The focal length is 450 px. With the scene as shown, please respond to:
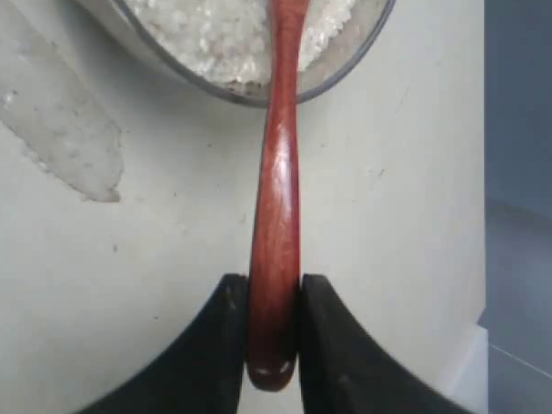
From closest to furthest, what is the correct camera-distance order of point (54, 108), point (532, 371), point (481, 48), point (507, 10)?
point (54, 108) → point (481, 48) → point (507, 10) → point (532, 371)

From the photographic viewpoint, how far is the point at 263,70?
0.144 m

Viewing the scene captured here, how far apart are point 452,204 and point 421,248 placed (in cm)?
6.7

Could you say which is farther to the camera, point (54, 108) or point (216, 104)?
point (216, 104)

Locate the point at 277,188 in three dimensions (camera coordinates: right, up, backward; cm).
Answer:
(0.0, 0.5, -11.3)

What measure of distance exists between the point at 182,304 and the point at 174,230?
42mm

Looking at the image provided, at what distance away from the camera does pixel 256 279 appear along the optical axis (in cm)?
10.9

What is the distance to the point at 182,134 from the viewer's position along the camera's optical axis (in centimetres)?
19.6

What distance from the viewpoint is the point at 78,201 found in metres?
0.171

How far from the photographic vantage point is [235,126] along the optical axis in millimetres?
217

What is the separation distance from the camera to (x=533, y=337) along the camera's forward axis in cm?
116.7

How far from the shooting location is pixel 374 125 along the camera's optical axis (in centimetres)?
31.1

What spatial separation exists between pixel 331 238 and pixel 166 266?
13.7cm

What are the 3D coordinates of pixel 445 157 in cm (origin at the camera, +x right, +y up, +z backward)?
(16.0, 4.7, -42.3)

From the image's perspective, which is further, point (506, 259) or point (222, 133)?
point (506, 259)

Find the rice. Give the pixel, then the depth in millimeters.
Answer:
[197,28], 118 millimeters

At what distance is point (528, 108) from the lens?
27.81 inches

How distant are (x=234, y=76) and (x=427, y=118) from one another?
0.274 metres

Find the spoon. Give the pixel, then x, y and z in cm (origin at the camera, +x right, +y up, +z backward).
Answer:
[276,169], at (0.0, 1.0, -11.4)
